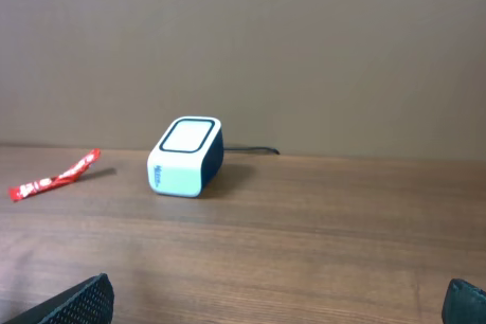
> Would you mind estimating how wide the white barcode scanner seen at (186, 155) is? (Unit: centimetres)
11.2 centimetres
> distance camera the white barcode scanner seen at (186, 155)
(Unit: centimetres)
50.1 centimetres
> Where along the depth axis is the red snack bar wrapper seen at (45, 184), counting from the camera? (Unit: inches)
22.0 inches
